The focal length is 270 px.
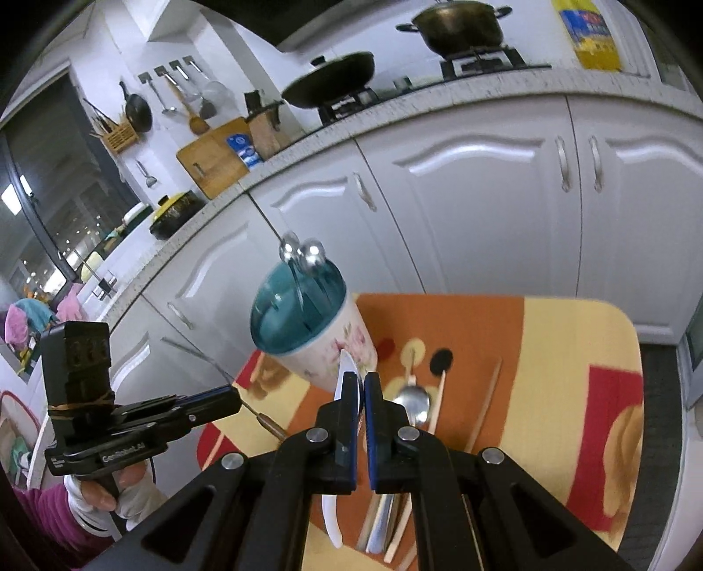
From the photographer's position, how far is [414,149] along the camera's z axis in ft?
1.52

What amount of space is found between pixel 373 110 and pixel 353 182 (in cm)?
20.3

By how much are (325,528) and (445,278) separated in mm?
650

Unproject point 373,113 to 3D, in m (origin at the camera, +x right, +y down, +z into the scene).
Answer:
(0.037, -0.378, 0.412)

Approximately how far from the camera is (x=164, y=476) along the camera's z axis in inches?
22.70

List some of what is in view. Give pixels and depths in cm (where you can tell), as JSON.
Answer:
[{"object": "metal spoon", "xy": [413, 402], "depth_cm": 25.9}, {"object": "utensil holder", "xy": [321, 330], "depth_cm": 25.0}, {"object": "white plastic spoon", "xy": [347, 360]}]

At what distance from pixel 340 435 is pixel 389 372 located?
0.25 metres

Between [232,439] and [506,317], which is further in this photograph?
[232,439]

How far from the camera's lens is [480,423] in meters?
0.23

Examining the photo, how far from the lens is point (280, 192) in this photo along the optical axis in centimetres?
72.5

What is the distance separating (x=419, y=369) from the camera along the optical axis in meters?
0.30

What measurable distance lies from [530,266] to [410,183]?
33.8cm

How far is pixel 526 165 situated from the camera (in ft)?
1.22

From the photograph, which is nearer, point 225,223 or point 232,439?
point 232,439

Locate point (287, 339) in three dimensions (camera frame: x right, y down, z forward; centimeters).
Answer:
(-8.1, 3.3, 32.0)

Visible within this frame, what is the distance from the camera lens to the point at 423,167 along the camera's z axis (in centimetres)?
48.9

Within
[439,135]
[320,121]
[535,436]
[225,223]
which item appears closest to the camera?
[535,436]

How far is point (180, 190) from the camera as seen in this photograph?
100.8cm
